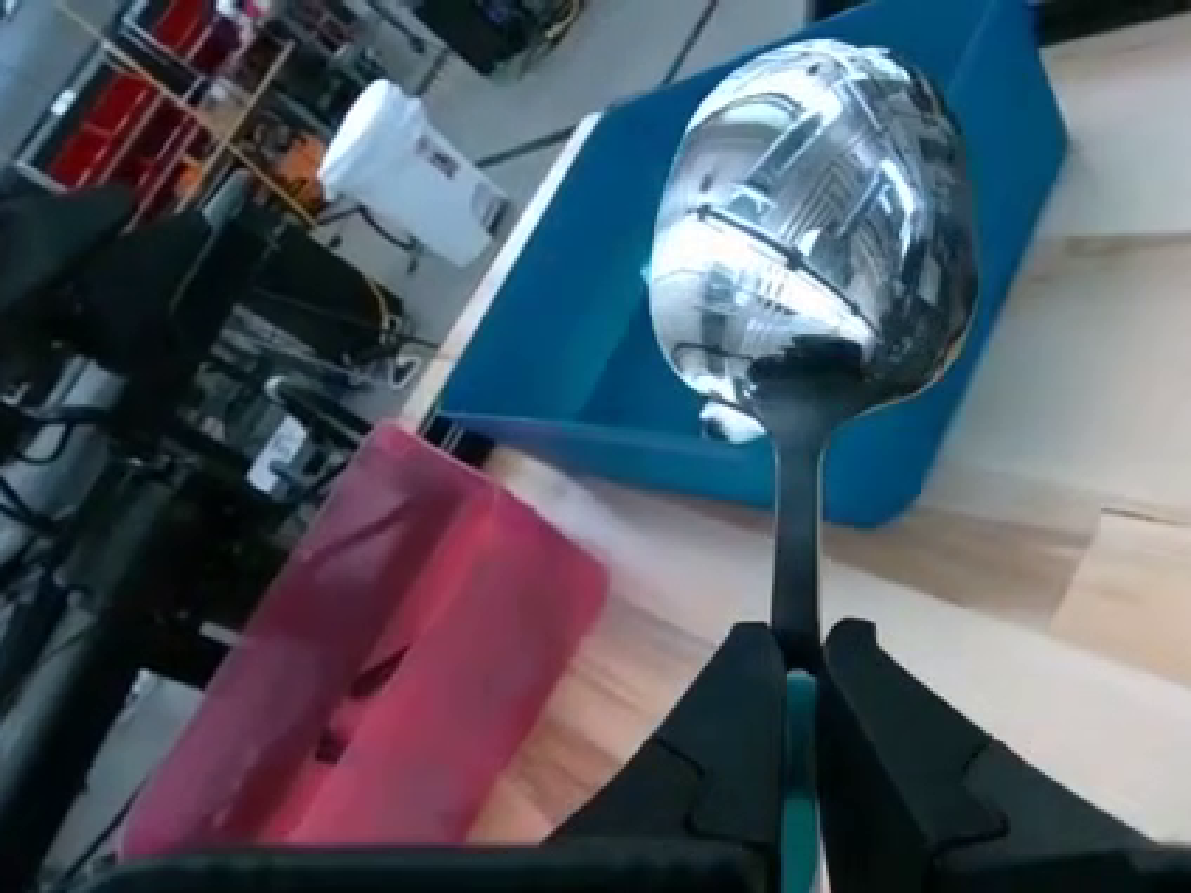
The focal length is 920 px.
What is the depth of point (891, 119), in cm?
10.6
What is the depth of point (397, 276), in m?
3.589
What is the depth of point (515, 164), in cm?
336.8
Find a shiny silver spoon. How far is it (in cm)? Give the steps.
Pixel: (813, 276)
Opposite edges: (650, 296), (922, 387)
Size in the image = √((922 − 650)² + (387 − 296)²) = 287 px
Physical size ≈ 3.4 cm
Depth = focal length × physical size / size in the image = 920 × 3.4 / 287 = 10.9 cm
